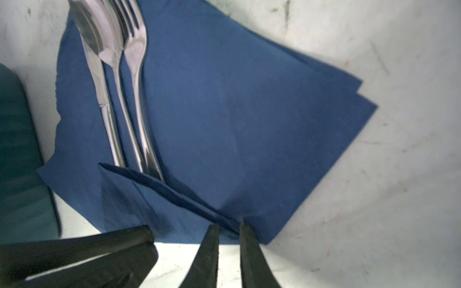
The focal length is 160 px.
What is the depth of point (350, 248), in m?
0.076
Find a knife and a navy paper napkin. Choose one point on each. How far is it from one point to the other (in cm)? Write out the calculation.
Knife: pixel (95, 65), depth ≈ 12.3 cm
Navy paper napkin: pixel (257, 114), depth ≈ 8.0 cm
Difference across the image ≈ 12.3 cm
Depth difference = 12.3 - 8.0 = 4.3 cm
Straight-line distance = sqrt(difference across the image^2 + depth difference^2) = sqrt(12.3^2 + 4.3^2) = 13.0 cm
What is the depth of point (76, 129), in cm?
14.7
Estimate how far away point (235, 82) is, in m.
0.082
